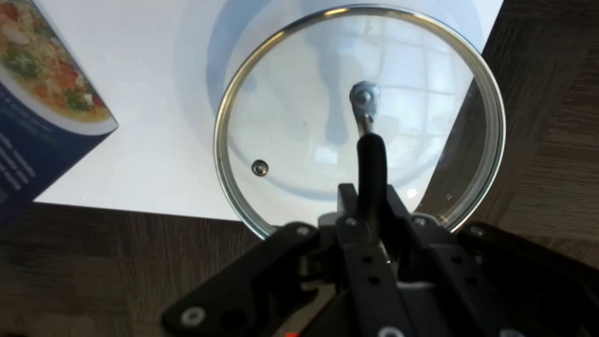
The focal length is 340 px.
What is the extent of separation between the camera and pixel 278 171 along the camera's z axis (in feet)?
0.77

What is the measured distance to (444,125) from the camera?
21.4 cm

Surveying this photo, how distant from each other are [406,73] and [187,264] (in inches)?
43.98

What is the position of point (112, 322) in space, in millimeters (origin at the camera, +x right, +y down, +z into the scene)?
(-734, 588, 1323)

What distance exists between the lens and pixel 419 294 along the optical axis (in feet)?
0.31

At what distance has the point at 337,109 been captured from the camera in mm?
210

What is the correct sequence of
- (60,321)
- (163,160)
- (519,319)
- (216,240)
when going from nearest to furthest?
1. (519,319)
2. (163,160)
3. (216,240)
4. (60,321)

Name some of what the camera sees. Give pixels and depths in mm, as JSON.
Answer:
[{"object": "lid", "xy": [323, 126], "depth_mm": 217}, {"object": "dark floor", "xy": [543, 141], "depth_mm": 928}]

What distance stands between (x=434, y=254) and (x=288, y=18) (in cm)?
14.1

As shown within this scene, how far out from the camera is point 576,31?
0.79 metres

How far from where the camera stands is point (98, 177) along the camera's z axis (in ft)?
0.81

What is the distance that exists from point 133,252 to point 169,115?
42.14 inches

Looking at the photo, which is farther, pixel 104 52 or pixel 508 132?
pixel 508 132

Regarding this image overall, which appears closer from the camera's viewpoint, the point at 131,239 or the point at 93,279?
the point at 131,239

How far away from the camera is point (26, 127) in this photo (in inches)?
6.35

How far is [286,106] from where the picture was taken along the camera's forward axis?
0.683ft

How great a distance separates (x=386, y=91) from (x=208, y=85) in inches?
4.15

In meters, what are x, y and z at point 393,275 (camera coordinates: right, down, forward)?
(0.024, 0.028, 0.092)
